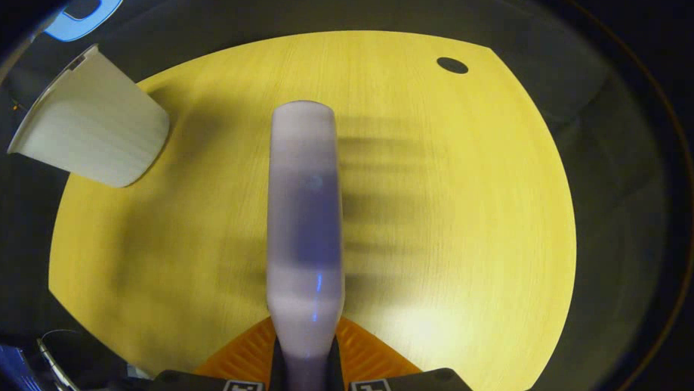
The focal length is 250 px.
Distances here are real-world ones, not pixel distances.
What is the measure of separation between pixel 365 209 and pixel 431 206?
0.049 metres

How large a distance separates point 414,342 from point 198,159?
259mm

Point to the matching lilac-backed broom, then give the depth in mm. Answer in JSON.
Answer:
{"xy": [304, 211], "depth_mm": 98}

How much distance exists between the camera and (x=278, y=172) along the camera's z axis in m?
0.104

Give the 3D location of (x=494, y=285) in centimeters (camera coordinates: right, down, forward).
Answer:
(11.6, 7.0, 14.8)

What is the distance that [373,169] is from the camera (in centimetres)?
18.3

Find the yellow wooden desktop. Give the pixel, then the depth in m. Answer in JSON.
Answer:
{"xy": [464, 196], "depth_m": 0.171}

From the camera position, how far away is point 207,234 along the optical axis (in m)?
0.176

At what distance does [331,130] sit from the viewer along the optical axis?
115mm

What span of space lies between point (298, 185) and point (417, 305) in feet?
0.406

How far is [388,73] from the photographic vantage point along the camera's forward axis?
0.219m

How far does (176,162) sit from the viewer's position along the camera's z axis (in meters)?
0.205

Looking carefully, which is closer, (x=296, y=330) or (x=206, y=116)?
(x=296, y=330)

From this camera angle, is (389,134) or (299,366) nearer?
(299,366)

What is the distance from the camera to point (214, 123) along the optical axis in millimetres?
216

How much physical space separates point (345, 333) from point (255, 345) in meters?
0.046

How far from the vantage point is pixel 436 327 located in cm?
14.1

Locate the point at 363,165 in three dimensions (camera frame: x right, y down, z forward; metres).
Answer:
(0.013, -0.026, 0.184)

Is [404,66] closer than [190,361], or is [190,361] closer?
[190,361]
